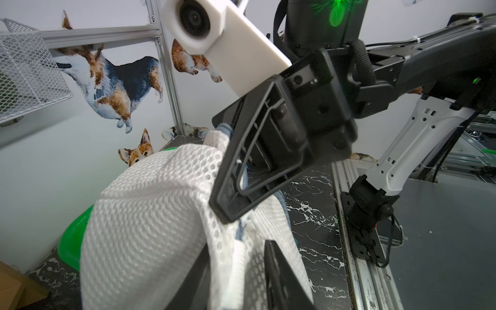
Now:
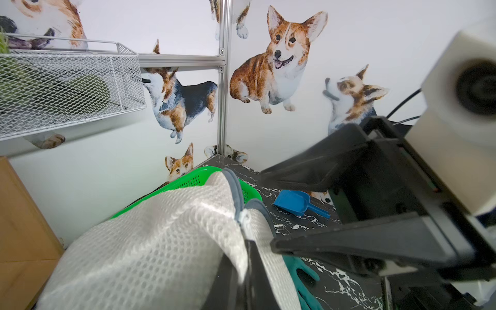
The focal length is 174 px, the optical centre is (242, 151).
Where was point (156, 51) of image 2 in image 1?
[66, 26]
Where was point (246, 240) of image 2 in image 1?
moved
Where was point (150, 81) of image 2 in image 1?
[71, 66]
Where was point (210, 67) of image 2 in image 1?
[143, 39]
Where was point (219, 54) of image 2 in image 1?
[150, 22]
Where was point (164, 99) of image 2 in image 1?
[97, 85]
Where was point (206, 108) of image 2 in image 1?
[152, 88]
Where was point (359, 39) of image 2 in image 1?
out of view
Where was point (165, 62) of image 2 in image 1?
[84, 39]
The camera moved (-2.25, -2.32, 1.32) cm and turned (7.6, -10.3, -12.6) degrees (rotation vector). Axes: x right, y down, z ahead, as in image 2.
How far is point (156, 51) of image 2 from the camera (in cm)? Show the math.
Match in image 1: (66, 26)
Lens distortion: small, but non-square pixels can throw off triangulation
Depth: about 51.3 cm
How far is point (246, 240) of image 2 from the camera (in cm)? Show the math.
Match in image 1: it moved, so can't triangulate
Depth: about 8.9 cm
